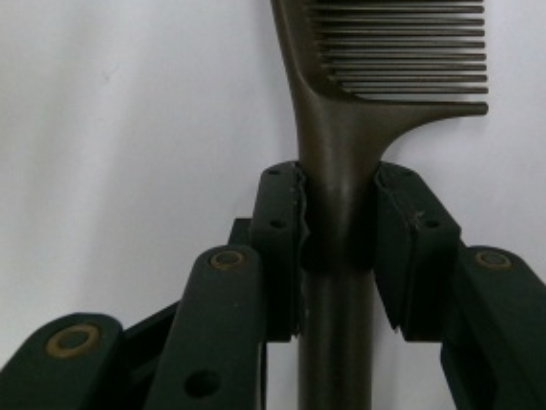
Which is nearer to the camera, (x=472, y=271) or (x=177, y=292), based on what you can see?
(x=472, y=271)

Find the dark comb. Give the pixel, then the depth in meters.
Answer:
(353,131), 0.086 meters

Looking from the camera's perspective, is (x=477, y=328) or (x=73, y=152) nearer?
(x=477, y=328)

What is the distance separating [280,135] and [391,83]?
0.033m

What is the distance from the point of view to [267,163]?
0.111 m

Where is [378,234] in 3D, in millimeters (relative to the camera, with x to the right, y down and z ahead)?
(23, 6, 89)

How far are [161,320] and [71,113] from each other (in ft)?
0.241

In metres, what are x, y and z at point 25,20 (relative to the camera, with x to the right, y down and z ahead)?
(-0.065, -0.049, 0.115)

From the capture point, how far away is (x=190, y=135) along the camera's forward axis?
0.371 feet

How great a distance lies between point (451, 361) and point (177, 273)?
7.6cm

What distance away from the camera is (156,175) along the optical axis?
116 millimetres

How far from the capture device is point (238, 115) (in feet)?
0.363

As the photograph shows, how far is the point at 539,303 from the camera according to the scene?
0.058 m

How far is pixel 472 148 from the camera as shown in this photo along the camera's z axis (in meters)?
0.103

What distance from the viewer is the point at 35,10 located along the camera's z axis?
11.4cm

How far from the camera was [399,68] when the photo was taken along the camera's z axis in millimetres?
87

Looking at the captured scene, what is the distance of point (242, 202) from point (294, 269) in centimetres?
4.1

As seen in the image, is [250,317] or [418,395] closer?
[250,317]
